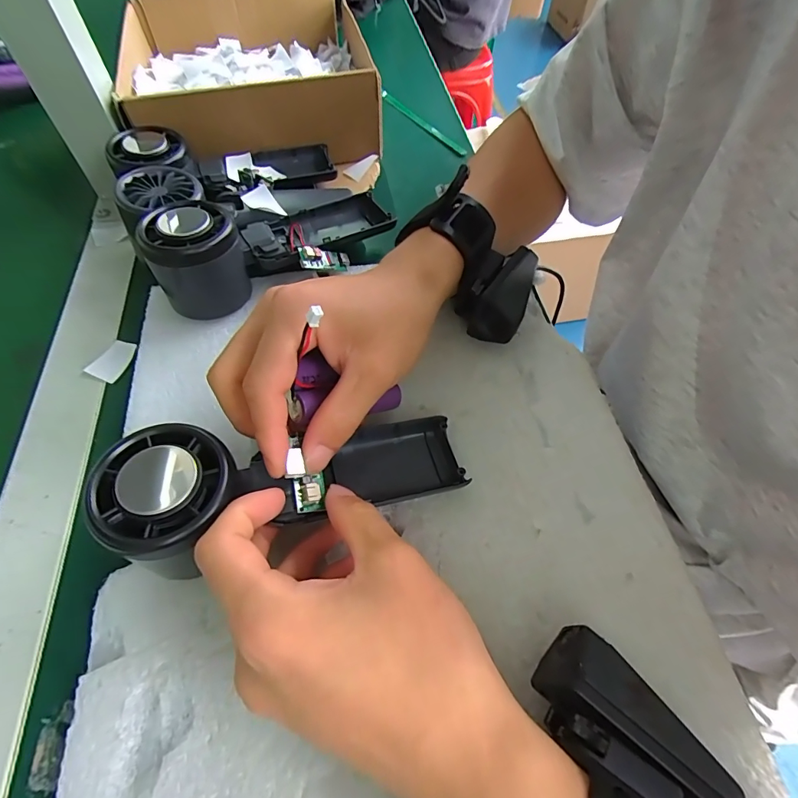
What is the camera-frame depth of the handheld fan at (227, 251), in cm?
29.4
